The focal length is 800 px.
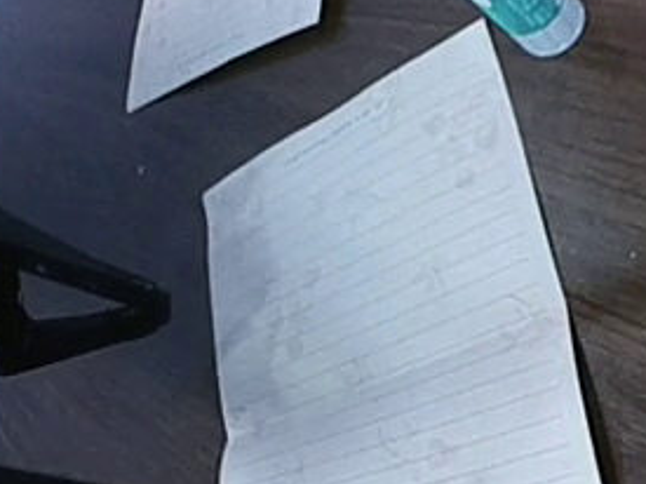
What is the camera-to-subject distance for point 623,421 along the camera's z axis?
0.190 m

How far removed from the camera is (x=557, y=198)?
22.0 centimetres

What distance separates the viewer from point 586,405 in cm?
19.8

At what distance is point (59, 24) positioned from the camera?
1.653ft

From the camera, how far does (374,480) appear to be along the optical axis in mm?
237

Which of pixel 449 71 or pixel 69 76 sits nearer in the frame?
pixel 449 71

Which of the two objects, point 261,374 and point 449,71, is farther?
point 261,374

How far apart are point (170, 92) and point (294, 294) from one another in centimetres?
14.6

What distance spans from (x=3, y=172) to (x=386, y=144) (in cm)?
32.6

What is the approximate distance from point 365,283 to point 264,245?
0.054 metres

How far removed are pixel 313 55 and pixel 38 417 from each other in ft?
0.753

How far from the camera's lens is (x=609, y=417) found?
193mm

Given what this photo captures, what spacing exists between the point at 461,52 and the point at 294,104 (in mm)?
77

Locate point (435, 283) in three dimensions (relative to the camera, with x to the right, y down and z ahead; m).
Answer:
(0.034, 0.013, 0.242)

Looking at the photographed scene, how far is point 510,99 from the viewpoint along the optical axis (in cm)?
24.1

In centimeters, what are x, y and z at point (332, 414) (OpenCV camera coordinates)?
(0.3, 5.6, 25.5)

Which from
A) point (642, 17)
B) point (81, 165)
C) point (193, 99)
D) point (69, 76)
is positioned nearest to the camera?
point (642, 17)

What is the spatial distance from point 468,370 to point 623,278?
53mm

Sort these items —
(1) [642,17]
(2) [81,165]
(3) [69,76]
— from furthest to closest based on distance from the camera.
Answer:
(3) [69,76] → (2) [81,165] → (1) [642,17]

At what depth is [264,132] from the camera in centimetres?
32.0

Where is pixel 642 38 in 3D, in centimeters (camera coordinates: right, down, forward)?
(9.2, -6.1, 21.5)

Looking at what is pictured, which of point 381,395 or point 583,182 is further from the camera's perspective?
point 381,395

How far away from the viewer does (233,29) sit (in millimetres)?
347
